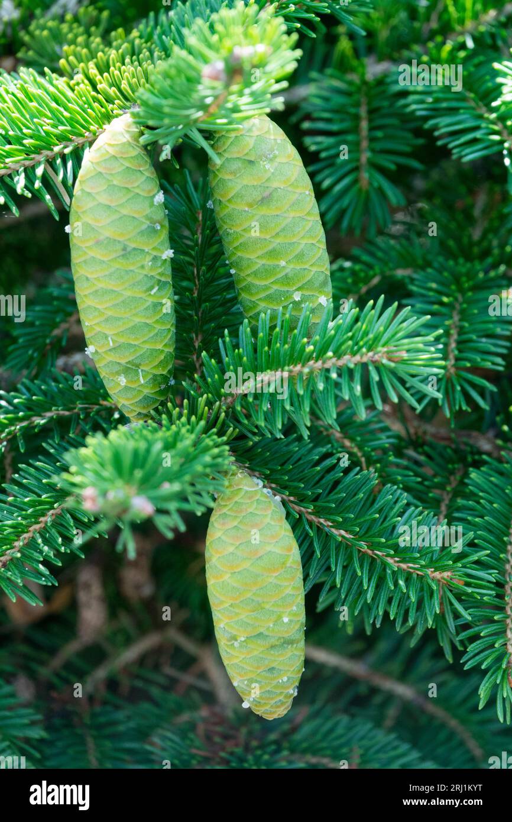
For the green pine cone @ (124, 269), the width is 3 cm.
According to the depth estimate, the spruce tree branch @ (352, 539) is 34 cm from the camera.
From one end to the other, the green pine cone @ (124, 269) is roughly 9 cm.
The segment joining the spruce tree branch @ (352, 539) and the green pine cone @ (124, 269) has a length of 11 cm.
